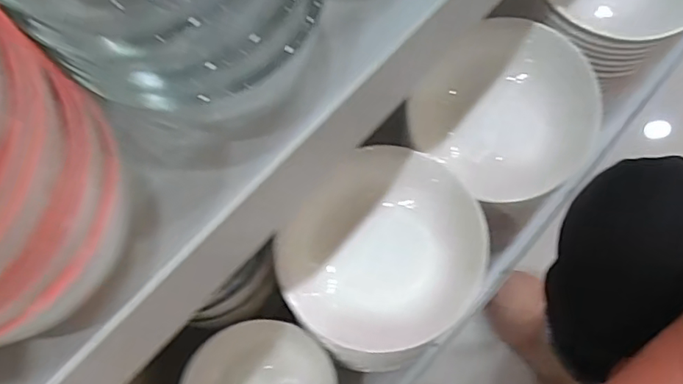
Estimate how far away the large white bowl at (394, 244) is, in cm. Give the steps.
Edge pixels: (309, 331), (459, 181)
True size: about 18.8 cm
Size in pixels = sqrt((459 - 309)^2 + (331 - 181)^2) = 212 px
Focal length: about 560 px
Distance from the camera = focal length * true size / size in pixels = 560 * 18.8 / 212 = 49.7 cm
